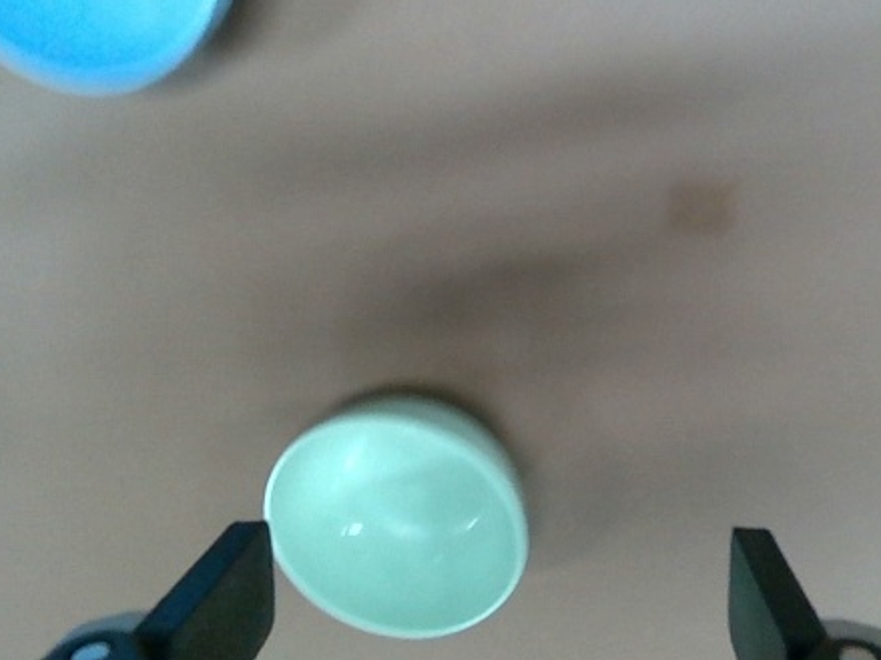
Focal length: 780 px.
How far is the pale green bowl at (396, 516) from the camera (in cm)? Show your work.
Physical size ≈ 12.5 cm
Edges: (374, 397), (416, 636)
Apparent size = √((416 − 374)² + (636 − 397)²) = 243 px
Depth = focal length × physical size ÷ apparent size = 780 × 12.5 ÷ 243 = 40.1 cm
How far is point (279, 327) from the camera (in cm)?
41.0
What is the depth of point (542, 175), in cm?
36.6
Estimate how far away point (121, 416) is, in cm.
44.0
